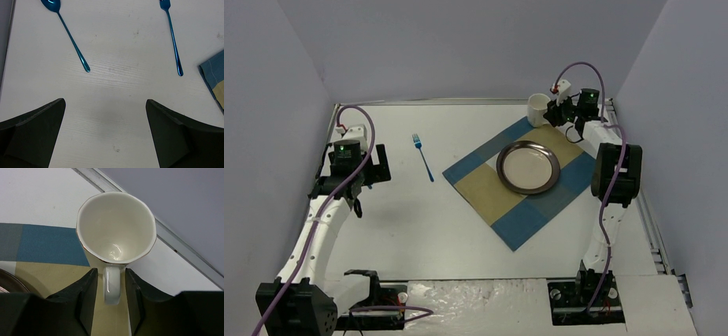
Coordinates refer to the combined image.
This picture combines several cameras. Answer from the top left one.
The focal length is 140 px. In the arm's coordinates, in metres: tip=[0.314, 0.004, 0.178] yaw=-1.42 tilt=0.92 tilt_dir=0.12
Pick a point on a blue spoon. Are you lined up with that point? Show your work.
Blue spoon: pixel (70, 35)
Going straight down, the gripper lands at: (105, 96)
Error right in the image ≈ -0.082 m
Error up in the image ≈ 0.140 m
Image right, in the arm's axes = (cos(yaw), sin(yaw)) = (cos(-1.42), sin(-1.42)) = (0.150, -0.989)
Image up, in the arm's axes = (-sin(yaw), cos(yaw)) = (0.989, 0.150)
Move = error right × image right + error up × image up = -0.082 × (0.150, -0.989) + 0.140 × (0.989, 0.150) = (0.126, 0.102) m
New position = tip + move = (0.314, 0.004) + (0.126, 0.102) = (0.440, 0.106) m
Distance to move = √(0.126² + 0.102²) = 0.162 m
Lined up (within 0.02 m)? 0.162 ≥ 0.02, so no
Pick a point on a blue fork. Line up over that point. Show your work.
Blue fork: pixel (173, 42)
Going straight down, the gripper lands at: (105, 96)
Error right in the image ≈ 0.154 m
Error up in the image ≈ 0.124 m
Image right, in the arm's axes = (cos(yaw), sin(yaw)) = (cos(-1.42), sin(-1.42)) = (0.150, -0.989)
Image up, in the arm's axes = (-sin(yaw), cos(yaw)) = (0.989, 0.150)
Move = error right × image right + error up × image up = 0.154 × (0.150, -0.989) + 0.124 × (0.989, 0.150) = (0.146, -0.134) m
New position = tip + move = (0.314, 0.004) + (0.146, -0.134) = (0.460, -0.130) m
Distance to move = √(0.146² + (-0.134)²) = 0.198 m
Lined up to begin with (within 0.02 m)? 0.198 ≥ 0.02, so no
